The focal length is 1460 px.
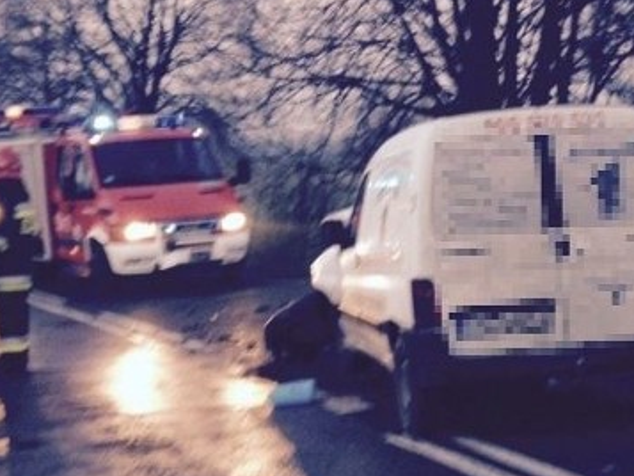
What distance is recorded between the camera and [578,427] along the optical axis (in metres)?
8.56

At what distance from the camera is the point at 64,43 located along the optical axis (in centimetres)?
5555

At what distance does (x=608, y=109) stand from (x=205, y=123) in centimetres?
1559

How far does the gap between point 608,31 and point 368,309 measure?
10.9 metres

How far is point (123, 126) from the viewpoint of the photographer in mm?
20762

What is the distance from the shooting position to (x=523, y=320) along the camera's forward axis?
792 centimetres

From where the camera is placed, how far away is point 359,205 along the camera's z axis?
10.1 m

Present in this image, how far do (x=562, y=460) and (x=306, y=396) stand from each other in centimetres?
287

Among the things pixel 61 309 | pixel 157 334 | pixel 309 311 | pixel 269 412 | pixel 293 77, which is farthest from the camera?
pixel 293 77

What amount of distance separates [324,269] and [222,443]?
2.55 m

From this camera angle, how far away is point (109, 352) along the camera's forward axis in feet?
44.6

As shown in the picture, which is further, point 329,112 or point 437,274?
point 329,112

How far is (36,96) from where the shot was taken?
56.3 m

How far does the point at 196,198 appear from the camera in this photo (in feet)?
64.6

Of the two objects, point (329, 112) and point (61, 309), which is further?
point (329, 112)

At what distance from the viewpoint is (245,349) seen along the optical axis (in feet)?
43.5

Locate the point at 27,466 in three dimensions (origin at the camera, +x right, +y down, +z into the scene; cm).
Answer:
(-163, 129, 838)

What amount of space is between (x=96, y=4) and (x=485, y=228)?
2046 inches

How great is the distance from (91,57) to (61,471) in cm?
4851

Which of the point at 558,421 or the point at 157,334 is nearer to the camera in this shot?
the point at 558,421

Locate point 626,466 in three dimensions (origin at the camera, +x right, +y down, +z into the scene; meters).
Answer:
(1.57, 1.16, 7.34)

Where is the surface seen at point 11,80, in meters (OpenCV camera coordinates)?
(-11.82, -6.10, 57.77)

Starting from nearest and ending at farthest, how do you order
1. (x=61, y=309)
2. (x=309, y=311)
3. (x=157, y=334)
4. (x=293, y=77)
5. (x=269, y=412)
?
(x=269, y=412) < (x=309, y=311) < (x=157, y=334) < (x=61, y=309) < (x=293, y=77)
